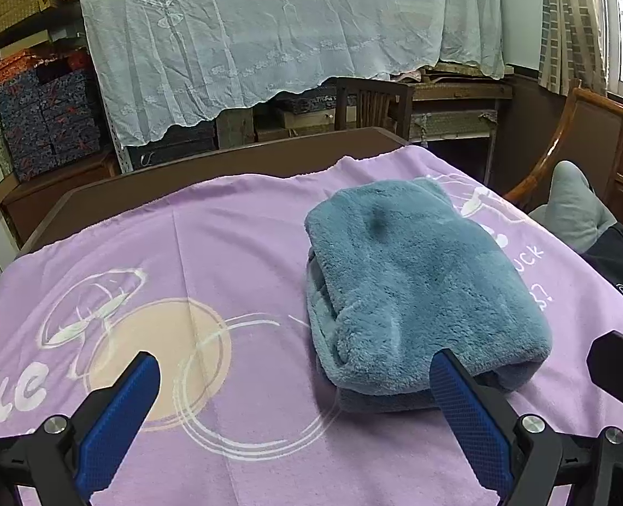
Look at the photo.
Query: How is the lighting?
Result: The foreground is evenly lit, while the area beneath the hanging curtain in the background is darker.
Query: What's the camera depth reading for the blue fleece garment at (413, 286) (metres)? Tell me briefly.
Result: It's about 0.238m away.
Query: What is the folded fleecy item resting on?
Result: It is resting on a surface covered with a purple printed cloth.
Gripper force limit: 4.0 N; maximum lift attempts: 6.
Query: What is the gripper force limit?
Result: The gripper force limit is 4.0 N.
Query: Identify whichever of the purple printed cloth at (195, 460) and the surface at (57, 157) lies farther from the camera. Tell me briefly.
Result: Probably the surface at (57, 157).
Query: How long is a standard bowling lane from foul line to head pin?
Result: It is 60 feet, or about 18.3 metres, long.
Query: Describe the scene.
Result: A folded, fluffy blue item lies on a purple printed cloth in a cluttered room, with gripper fingers with blue pads in the foreground. Behind it are a white curtain, wooden furniture and stored items. Part of a seated person is visible at the right.
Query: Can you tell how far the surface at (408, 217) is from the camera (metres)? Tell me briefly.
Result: It's roughly 0.292m from the lens.
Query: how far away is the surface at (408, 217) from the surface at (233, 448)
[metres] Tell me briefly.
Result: ~0.241m
